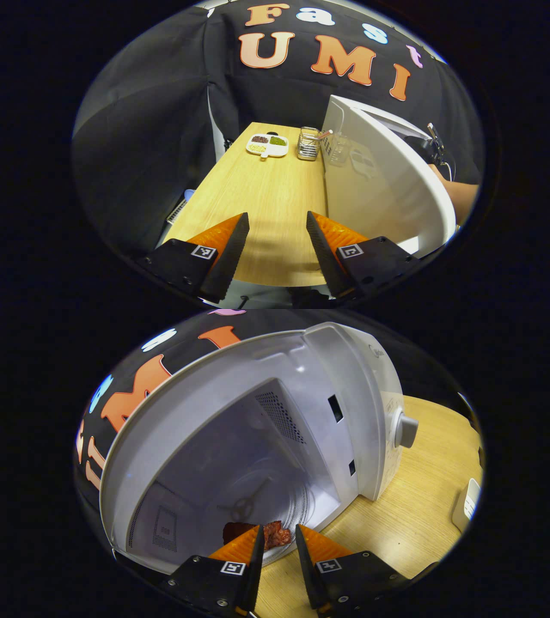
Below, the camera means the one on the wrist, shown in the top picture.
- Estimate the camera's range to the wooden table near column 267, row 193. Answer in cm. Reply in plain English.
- Relative to the camera, the wooden table near column 267, row 193 sits at a depth of 36 centimeters.
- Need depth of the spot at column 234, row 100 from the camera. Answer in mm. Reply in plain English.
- Looking through the camera, the spot at column 234, row 100 is about 817 millimeters away.
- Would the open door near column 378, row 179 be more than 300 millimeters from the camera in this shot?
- no
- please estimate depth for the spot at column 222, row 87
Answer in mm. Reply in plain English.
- In camera coordinates, the spot at column 222, row 87 has a depth of 733 millimeters.
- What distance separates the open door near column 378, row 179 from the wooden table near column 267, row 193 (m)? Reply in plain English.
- The vector from the open door near column 378, row 179 to the wooden table near column 267, row 193 has a length of 0.28 meters.
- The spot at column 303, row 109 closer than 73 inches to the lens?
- yes
